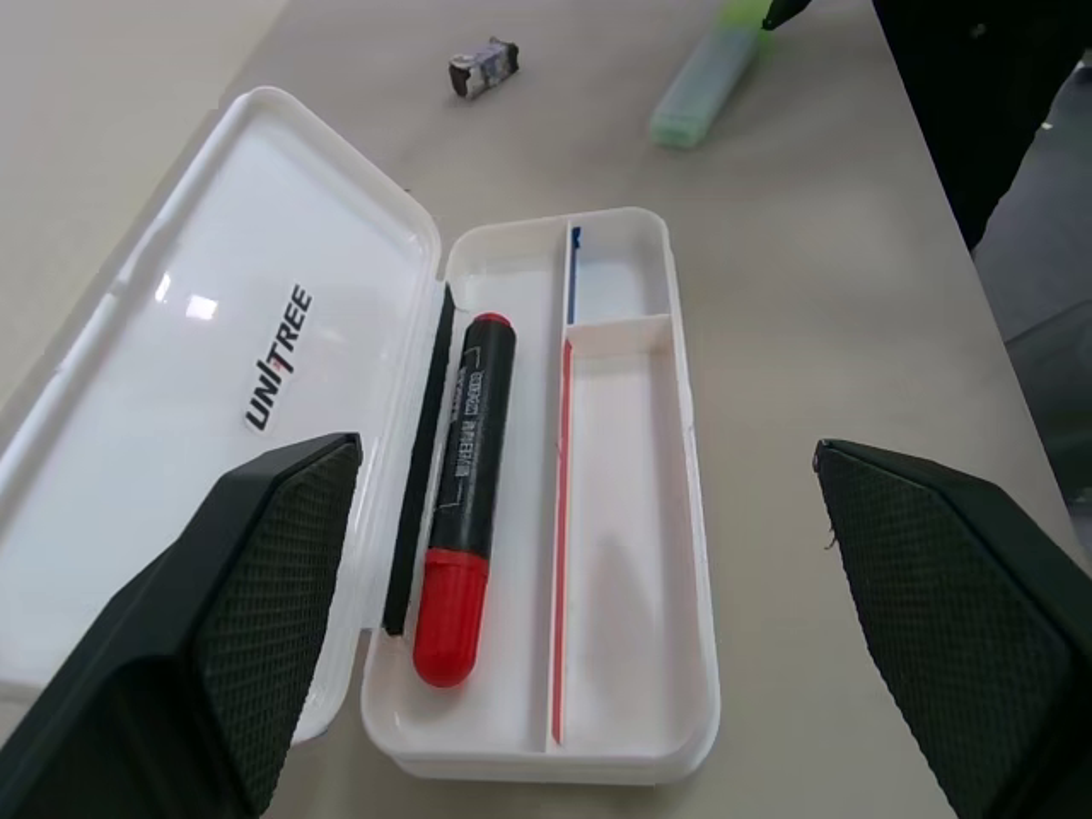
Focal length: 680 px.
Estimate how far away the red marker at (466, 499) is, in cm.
20.6
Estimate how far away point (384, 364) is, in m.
0.206
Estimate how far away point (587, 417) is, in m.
0.222
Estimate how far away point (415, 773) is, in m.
0.162
